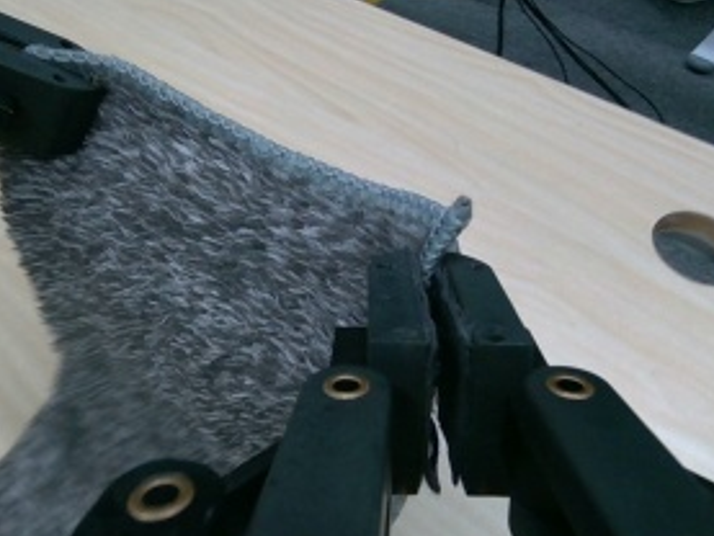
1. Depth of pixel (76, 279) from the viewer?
16 centimetres
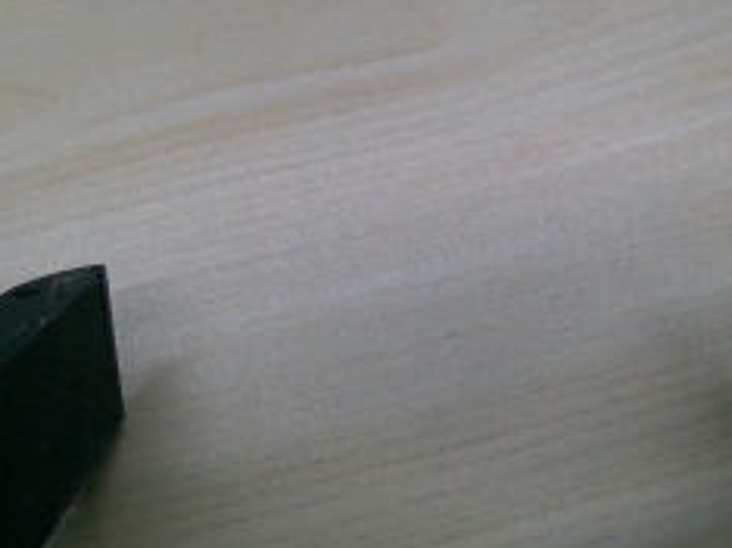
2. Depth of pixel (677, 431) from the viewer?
10 centimetres
